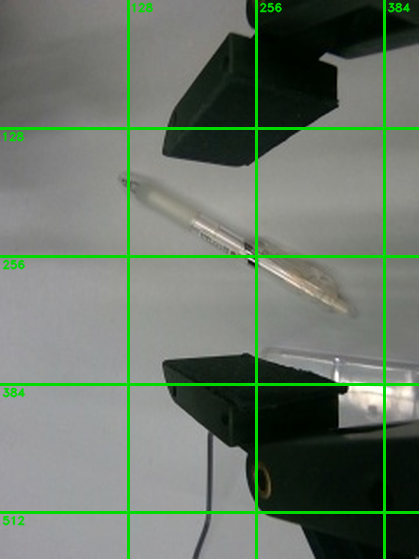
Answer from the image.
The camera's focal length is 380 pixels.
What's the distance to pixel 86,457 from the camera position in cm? approx. 27.3 centimeters
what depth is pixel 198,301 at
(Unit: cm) approx. 22.7 centimeters
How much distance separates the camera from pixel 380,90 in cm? approx. 18.0 centimeters
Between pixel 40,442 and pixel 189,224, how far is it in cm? approx. 20.5 centimeters
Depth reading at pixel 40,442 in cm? approx. 28.5 centimeters
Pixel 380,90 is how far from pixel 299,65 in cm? approx. 12.8 centimeters
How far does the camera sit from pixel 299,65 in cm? approx. 7.8 centimeters
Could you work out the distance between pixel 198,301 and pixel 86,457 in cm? approx. 15.0 centimeters
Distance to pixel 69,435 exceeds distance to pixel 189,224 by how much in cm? approx. 5.4 centimeters
